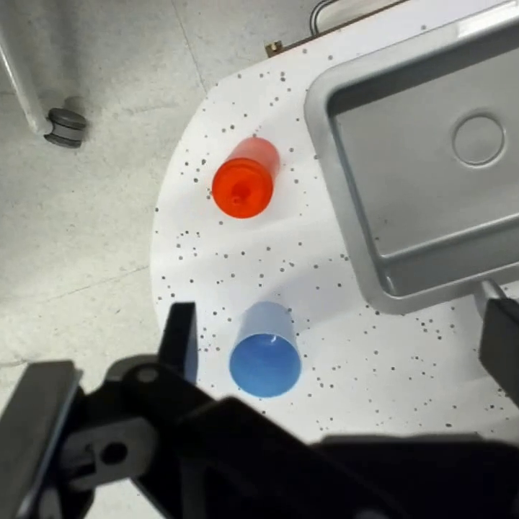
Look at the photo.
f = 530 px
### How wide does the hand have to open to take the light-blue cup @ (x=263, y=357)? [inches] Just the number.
1.6

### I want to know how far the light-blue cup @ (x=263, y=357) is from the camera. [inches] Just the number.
13.4

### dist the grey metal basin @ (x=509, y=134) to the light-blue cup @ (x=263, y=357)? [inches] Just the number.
10.5

